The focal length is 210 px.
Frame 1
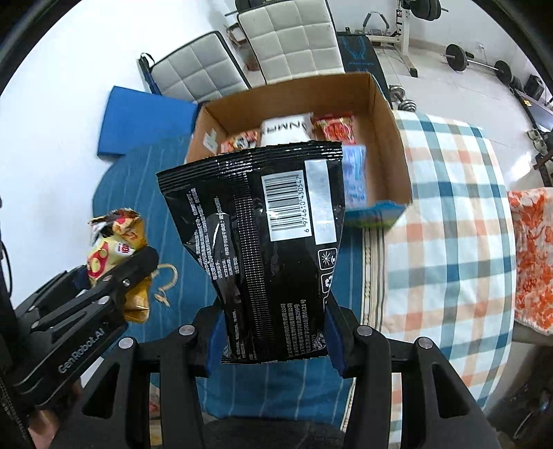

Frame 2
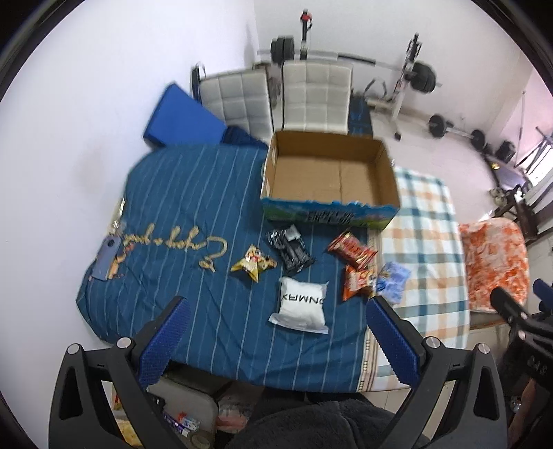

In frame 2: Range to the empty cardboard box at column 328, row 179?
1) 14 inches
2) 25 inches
2
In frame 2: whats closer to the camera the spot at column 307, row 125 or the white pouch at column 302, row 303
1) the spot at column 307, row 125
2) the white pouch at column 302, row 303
2
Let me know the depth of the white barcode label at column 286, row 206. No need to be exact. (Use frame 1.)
3 inches
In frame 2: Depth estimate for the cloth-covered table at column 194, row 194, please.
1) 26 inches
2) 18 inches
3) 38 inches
1
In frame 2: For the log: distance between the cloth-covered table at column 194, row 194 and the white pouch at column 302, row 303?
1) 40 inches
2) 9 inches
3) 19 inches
3
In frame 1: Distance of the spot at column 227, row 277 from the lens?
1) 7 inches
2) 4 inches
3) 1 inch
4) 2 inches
2
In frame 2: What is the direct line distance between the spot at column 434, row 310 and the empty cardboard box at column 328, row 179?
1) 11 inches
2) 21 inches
2
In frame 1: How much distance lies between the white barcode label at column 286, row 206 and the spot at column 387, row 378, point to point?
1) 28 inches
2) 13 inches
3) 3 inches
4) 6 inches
3
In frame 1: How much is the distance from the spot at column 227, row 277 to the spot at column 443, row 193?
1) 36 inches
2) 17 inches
2
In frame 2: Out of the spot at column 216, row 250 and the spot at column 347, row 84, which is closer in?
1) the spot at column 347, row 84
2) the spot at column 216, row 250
2
